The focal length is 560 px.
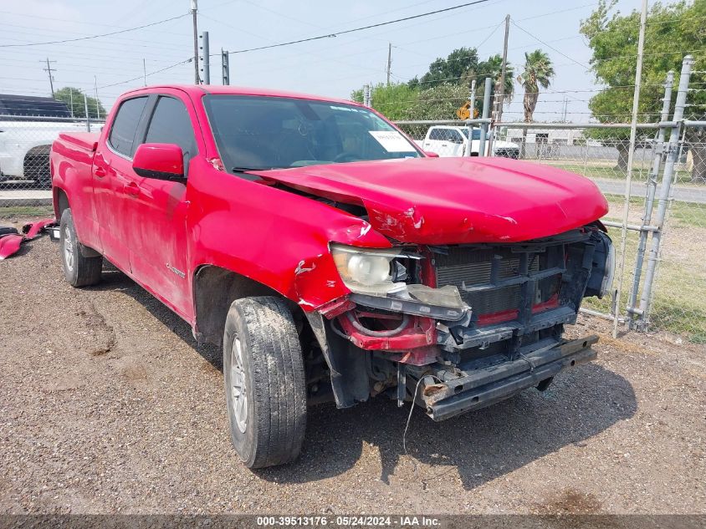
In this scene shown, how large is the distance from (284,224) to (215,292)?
973mm

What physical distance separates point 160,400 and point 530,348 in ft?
7.64

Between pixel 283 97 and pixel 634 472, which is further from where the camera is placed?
pixel 283 97

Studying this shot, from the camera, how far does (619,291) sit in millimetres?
4857

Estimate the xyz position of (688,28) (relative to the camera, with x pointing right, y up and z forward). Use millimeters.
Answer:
(14522, 10202, 24370)

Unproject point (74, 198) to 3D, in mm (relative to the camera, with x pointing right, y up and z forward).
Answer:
(-2710, 644, 5486)

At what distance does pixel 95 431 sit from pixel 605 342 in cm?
411

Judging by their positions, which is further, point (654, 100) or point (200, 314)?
point (654, 100)

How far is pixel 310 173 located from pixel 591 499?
85.4 inches

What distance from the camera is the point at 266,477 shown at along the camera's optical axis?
289 cm

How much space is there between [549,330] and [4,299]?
5235mm

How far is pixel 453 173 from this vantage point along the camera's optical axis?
9.78 ft

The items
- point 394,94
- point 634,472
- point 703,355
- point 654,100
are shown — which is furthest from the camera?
point 394,94

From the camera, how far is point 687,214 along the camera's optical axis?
14037 mm

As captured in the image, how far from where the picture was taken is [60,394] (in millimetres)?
3682

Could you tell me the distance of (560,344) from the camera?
3114 mm

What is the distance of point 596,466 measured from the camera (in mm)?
3109

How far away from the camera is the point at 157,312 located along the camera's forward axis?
5342 millimetres

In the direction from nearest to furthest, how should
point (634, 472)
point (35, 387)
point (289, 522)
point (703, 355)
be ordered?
point (289, 522)
point (634, 472)
point (35, 387)
point (703, 355)

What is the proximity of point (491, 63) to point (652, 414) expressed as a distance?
61840mm

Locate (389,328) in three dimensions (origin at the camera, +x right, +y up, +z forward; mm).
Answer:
(164, -291, 2545)

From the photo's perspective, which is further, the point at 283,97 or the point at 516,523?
the point at 283,97

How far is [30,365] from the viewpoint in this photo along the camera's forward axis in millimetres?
4104
